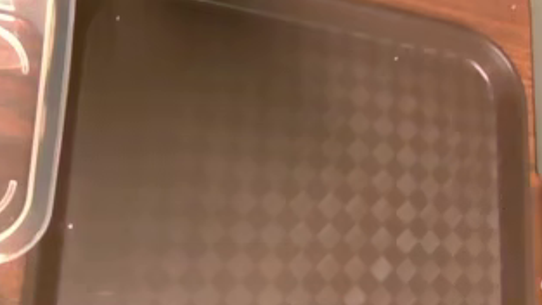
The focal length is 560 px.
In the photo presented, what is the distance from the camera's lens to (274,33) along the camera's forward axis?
340 mm

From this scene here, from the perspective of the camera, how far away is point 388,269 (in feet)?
1.109

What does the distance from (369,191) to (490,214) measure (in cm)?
9.4

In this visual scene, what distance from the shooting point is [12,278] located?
267 mm

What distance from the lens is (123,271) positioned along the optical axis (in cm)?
28.4

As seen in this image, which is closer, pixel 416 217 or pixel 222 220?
pixel 222 220

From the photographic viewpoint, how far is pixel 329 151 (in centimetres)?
33.8

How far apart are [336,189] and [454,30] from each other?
147mm

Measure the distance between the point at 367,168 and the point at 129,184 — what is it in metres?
0.143

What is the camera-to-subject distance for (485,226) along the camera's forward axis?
36.8cm

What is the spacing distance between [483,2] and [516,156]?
11.5cm

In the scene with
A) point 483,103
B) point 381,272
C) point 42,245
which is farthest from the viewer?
point 483,103

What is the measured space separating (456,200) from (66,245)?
23.8 cm

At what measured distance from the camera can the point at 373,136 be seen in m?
0.351

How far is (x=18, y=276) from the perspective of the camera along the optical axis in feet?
0.878

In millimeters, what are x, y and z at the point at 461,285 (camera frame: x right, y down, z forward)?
(122, 85, 354)

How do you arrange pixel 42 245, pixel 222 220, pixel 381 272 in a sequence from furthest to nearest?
1. pixel 381 272
2. pixel 222 220
3. pixel 42 245

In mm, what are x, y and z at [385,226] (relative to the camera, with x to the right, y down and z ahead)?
(70, 45, 342)

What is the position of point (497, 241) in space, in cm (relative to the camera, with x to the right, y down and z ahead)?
(15.2, 6.0, 36.9)

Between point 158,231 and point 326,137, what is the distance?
114 mm

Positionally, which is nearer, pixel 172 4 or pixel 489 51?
pixel 172 4

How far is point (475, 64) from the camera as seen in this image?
390 mm

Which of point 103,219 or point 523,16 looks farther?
point 523,16
